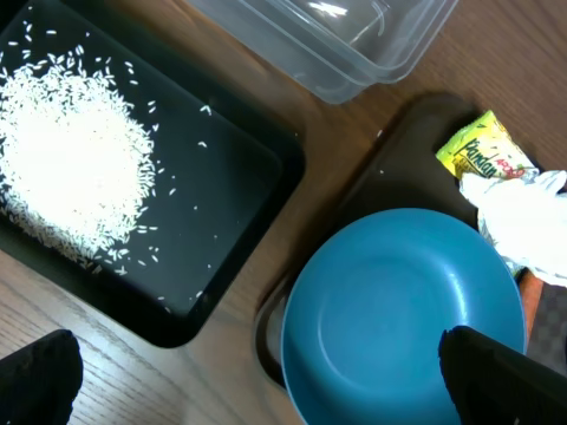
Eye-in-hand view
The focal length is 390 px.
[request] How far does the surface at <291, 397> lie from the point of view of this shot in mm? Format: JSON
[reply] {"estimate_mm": 283}
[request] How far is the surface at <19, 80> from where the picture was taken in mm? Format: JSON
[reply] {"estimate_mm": 289}
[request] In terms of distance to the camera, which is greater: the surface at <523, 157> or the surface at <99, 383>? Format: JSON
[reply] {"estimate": "surface at <523, 157>"}
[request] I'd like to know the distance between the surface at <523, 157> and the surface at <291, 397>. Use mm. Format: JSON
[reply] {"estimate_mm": 281}
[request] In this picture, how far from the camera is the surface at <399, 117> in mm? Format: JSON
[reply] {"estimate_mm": 358}
